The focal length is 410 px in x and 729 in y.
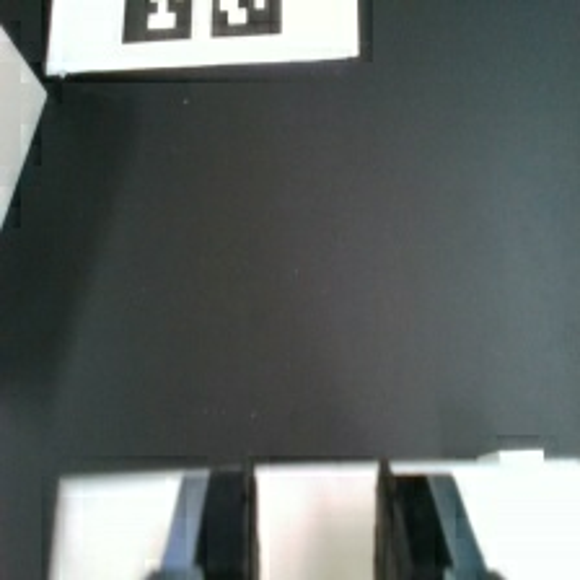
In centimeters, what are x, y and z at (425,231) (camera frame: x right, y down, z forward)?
(8.0, -1.8, 24.7)

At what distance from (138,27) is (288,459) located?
0.19 meters

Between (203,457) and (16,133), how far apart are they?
168 millimetres

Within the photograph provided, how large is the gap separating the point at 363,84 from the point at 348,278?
74mm

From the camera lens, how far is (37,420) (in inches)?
9.65

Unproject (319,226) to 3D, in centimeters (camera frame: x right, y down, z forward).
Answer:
(1.6, -2.1, 25.2)

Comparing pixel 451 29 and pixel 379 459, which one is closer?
pixel 379 459

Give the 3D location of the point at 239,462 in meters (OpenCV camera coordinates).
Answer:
(-0.031, 0.057, 0.233)

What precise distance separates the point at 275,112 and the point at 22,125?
16.3 centimetres

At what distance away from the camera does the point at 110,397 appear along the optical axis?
0.24 metres

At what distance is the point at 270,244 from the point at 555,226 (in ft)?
0.56

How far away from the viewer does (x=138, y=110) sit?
0.27 m

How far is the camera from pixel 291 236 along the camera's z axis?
25.3 cm

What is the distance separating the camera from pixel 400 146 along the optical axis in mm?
257

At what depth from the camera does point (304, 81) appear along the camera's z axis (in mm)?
268

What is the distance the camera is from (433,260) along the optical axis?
0.24 meters

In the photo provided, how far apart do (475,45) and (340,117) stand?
0.297ft

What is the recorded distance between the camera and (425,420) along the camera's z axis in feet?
0.76

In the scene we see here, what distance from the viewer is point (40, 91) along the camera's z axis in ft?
0.89
